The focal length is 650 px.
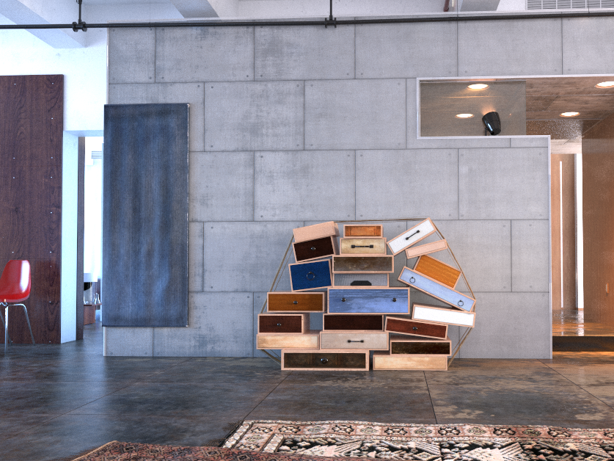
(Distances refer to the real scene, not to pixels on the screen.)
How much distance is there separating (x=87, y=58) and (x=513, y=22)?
487 centimetres

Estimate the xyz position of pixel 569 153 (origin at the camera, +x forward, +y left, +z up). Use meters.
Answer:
(10.82, -4.48, 1.31)

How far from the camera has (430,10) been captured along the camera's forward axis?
7.41m

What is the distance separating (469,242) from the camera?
6167 millimetres

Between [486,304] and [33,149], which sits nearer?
[486,304]

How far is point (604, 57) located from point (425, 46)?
1.73 m

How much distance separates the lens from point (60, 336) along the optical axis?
778cm

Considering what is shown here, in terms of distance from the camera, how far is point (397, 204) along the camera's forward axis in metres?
6.29

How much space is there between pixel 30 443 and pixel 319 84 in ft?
14.1

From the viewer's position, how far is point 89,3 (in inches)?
311

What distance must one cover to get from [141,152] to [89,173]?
1086 cm

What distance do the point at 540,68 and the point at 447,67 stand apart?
895 millimetres

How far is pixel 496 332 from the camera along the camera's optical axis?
6083mm

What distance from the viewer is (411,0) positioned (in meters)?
7.44

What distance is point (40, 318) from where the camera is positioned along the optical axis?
7.79 metres

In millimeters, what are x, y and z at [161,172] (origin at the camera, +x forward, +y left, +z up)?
(6587, 1436, 574)

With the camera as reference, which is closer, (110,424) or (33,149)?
(110,424)

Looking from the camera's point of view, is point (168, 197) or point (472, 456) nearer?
point (472, 456)

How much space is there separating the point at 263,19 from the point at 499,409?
14.7ft

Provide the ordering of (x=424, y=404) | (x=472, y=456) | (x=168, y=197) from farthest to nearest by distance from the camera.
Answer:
(x=168, y=197), (x=424, y=404), (x=472, y=456)

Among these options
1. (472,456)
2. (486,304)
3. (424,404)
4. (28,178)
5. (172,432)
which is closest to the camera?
(472,456)

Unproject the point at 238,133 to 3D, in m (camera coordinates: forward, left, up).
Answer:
(6.55, 0.68, 0.96)

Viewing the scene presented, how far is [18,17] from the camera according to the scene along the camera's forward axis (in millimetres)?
7066
